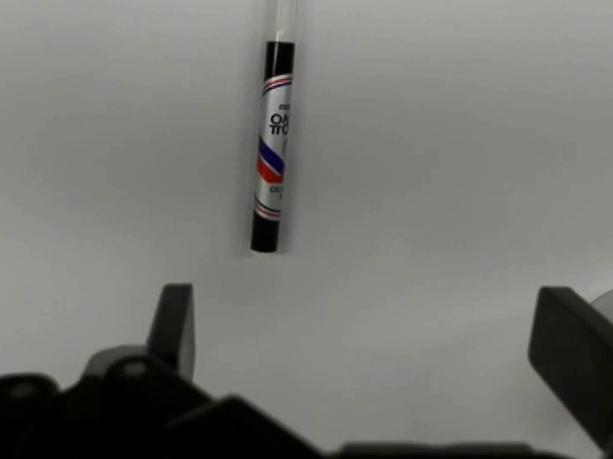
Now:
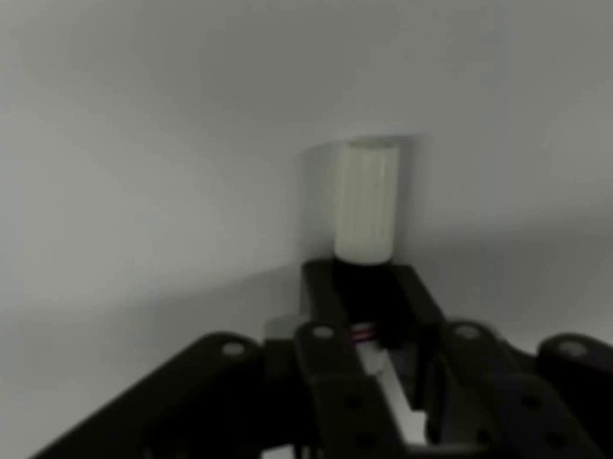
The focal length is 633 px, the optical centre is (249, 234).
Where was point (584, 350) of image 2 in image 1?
on the gripper
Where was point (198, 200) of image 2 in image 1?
[190, 10]
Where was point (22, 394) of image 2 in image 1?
[85, 110]
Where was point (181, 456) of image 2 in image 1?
on the gripper
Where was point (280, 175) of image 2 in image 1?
[230, 2]
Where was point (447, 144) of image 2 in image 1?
out of view
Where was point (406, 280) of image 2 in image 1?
on the gripper
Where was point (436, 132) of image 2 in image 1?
out of view
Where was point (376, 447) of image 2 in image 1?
on the gripper
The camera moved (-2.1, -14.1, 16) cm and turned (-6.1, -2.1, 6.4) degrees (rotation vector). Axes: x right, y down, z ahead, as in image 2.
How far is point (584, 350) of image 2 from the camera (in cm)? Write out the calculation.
Same point in image 1: it moves with the camera, so can't triangulate
Estimated depth ≈ 11.9 cm
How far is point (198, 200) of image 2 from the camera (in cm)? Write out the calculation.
Same point in image 1: (190, 10)
Lens distortion: small
Without the rotation = (190, 10) rotated by (6.1, 2.1, -6.4) degrees = (182, -61)
Parallax in y = -61 - 200 = -261 px
Pixels from centre = -61 - 234 = -295 px
Depth = (focal length * move down - pixels from centre * move ahead) / parallax = (633 * (-14.1) - (-295) * 16) / (-261) = (-8925.3 - (-4720)) / (-261) = -4205.3 / (-261) = 16.1 cm
